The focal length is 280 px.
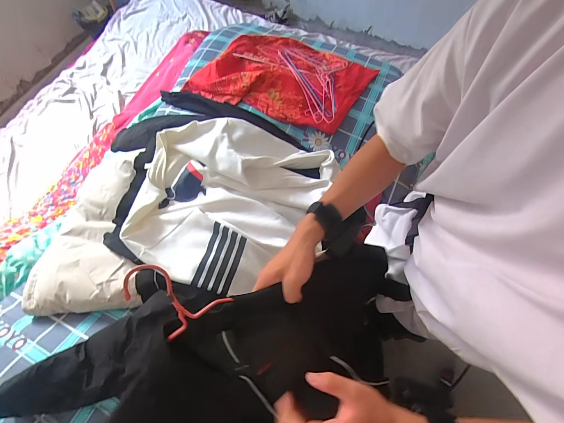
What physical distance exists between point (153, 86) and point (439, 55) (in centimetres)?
140.1

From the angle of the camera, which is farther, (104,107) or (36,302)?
(104,107)

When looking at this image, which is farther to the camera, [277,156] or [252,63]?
[252,63]

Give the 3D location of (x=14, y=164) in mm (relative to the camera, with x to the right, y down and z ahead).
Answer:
(-1258, -221, 1319)

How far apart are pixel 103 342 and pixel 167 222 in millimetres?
312

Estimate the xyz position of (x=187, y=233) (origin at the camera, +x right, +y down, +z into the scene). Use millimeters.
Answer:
(-254, 60, 753)

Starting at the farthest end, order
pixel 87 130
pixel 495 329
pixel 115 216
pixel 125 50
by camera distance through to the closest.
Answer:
pixel 125 50, pixel 87 130, pixel 115 216, pixel 495 329

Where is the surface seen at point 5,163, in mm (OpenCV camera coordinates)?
(-1297, -224, 1311)

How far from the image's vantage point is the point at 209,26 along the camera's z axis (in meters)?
1.631

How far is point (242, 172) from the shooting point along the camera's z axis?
2.644 feet

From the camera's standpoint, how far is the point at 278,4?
2.383 meters

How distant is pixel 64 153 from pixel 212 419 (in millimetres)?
1448

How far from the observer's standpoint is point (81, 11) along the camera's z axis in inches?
76.20

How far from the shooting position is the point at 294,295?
404mm

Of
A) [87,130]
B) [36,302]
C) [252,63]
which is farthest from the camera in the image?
[87,130]

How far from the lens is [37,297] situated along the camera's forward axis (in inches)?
29.05

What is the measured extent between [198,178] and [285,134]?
1.203 feet

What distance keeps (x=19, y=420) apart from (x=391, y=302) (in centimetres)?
79.9

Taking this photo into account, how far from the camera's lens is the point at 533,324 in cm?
22.5

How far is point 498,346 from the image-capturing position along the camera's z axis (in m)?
0.257

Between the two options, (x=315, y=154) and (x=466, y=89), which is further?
(x=315, y=154)

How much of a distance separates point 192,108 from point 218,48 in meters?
0.316

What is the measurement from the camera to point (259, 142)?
35.25 inches
